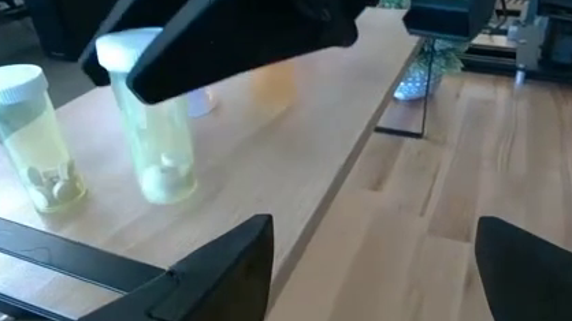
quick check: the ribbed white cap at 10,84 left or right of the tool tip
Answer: Left.
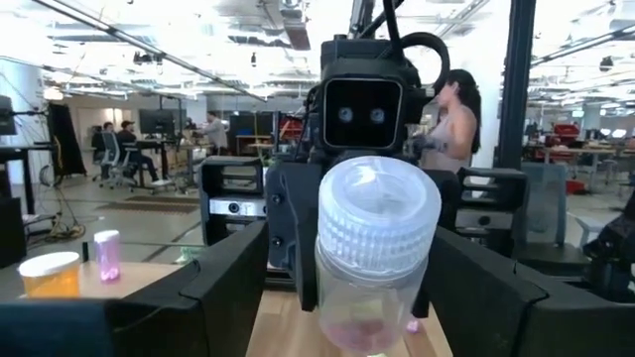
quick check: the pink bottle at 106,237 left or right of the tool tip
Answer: Left.
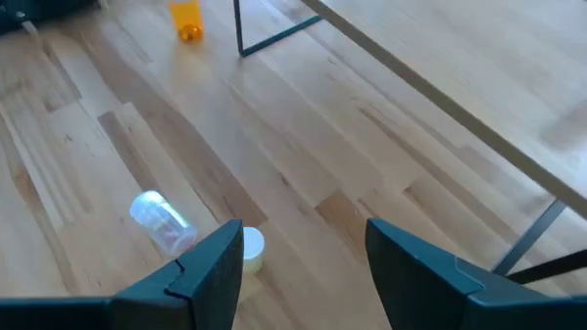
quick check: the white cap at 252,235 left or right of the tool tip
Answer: Left.
